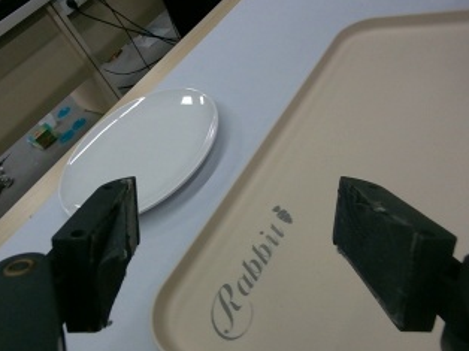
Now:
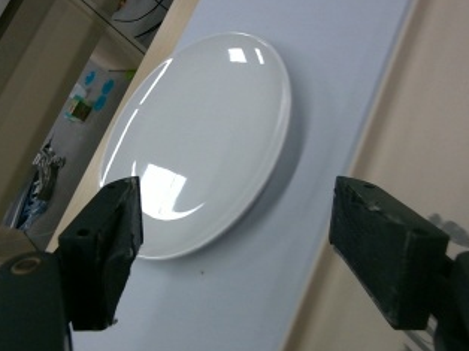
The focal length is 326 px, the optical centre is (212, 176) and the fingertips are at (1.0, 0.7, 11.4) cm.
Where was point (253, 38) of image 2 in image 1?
[200, 91]
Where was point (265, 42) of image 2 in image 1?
[207, 94]
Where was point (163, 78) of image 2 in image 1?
[135, 109]
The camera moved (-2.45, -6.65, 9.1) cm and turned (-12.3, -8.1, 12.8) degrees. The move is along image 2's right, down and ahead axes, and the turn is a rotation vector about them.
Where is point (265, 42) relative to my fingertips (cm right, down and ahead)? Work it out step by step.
Match in image 1: (207, 94)
Lens distortion: small
With the camera's turn undone = (207, 94) rotated by (12.3, 8.1, -12.8) degrees = (227, 12)
Shift in x = 227 − 265 = -38 px
Pixels from centre = 227 − 212 = 15 px
Depth = (focal length × move right − pixels from centre × move ahead) / shift = (326 × (-2.45) − 15 × 9.1) / (-38) = (-798.7 − 136.5) / (-38) = -935.2 / (-38) = 24.6 cm
Right of the camera = (x − centre x) × depth / focal length = (265 − 212) × 24.6 / 326 = 4.0 cm
Down from the camera = (y − centre y) × depth / focal length = (42 − 176) × 24.6 / 326 = -10.1 cm
From the fingertips = (right, down, depth) − fingertips = (4.0, -10.1, 24.6) − (1.0, 0.7, 11.4) = (3.0, -10.8, 13.2) cm
If I closed now, would that point be between the fingertips? no
